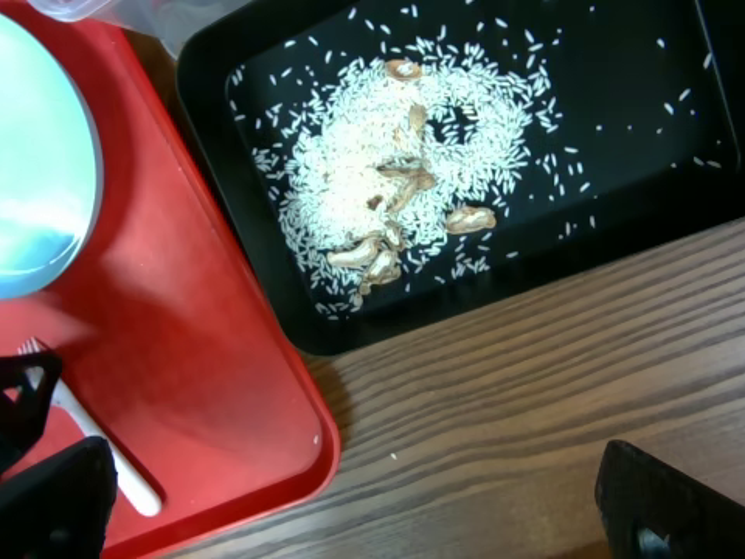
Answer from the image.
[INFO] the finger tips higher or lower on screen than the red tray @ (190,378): lower
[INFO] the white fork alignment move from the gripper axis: 164 millimetres to the left, 222 millimetres down
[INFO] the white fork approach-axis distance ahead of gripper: 199 millimetres
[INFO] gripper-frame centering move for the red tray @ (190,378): 115 millimetres to the left, 136 millimetres down
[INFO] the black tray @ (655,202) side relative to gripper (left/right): right
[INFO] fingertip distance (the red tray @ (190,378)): 279 millimetres
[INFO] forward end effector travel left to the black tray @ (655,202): 194 millimetres
